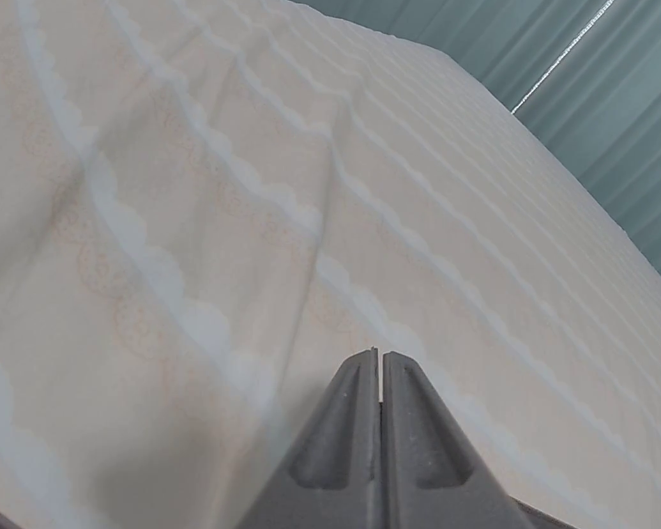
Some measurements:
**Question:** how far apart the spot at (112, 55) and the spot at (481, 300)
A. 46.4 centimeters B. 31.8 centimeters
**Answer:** B

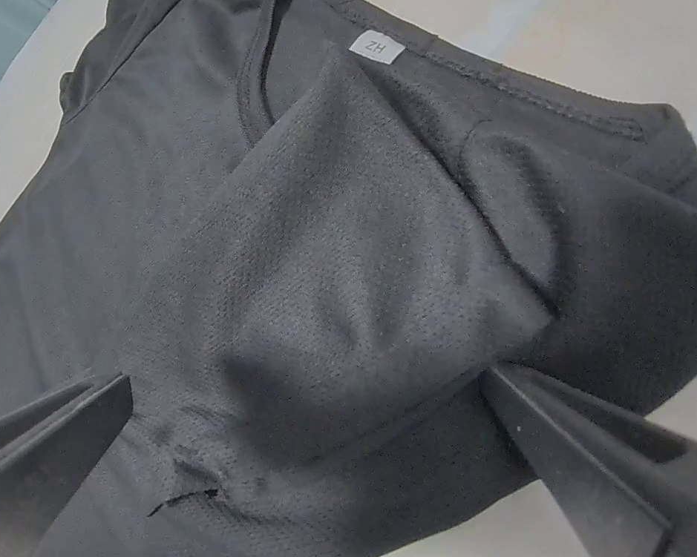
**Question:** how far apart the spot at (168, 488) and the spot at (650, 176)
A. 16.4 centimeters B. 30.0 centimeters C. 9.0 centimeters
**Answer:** A

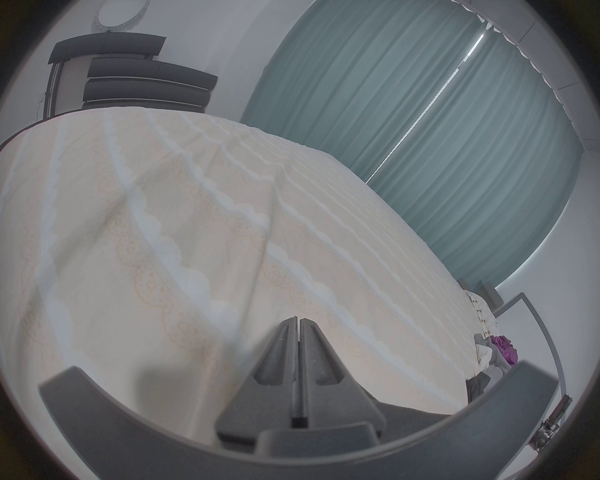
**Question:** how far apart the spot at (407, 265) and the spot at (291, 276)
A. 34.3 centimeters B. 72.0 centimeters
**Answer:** A

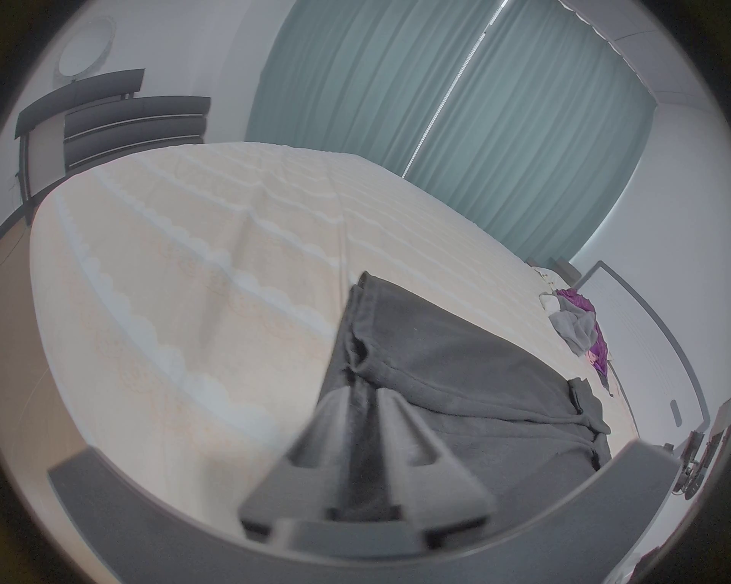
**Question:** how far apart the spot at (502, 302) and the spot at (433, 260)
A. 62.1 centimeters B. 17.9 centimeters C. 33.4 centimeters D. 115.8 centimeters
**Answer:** B

